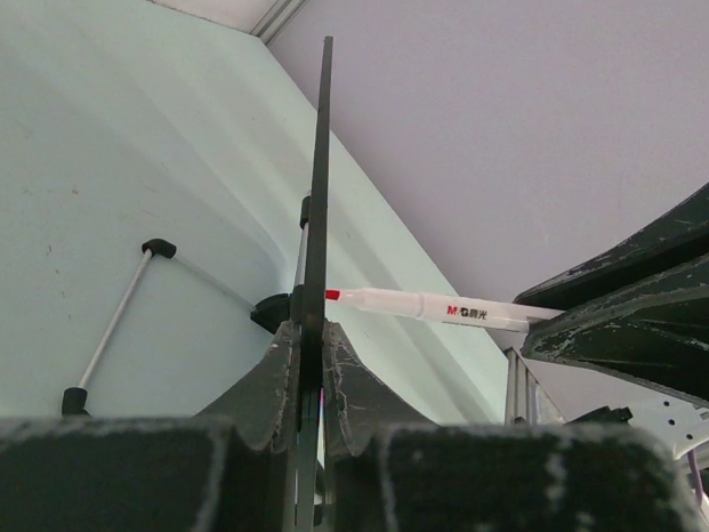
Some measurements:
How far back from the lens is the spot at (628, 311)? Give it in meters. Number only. 0.17
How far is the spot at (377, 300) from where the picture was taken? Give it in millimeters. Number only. 167
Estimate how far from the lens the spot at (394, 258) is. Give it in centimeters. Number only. 73
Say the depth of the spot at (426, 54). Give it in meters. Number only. 0.81
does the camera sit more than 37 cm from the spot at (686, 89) yes
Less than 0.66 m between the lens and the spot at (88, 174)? yes
